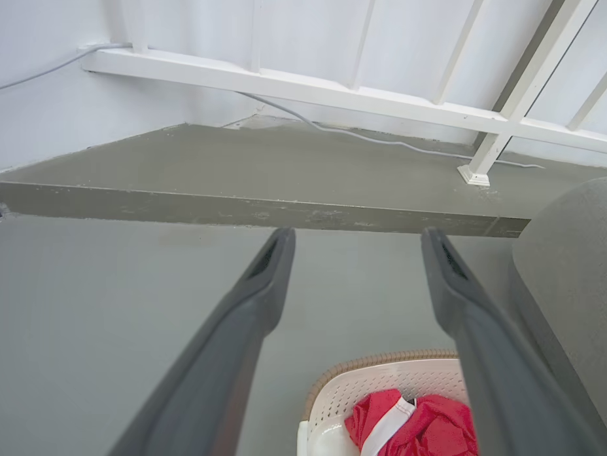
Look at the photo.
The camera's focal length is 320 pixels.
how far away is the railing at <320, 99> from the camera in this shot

Around 0.600 m.

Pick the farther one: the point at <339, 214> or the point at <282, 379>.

My answer is the point at <339, 214>.

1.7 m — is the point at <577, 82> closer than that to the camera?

Yes.

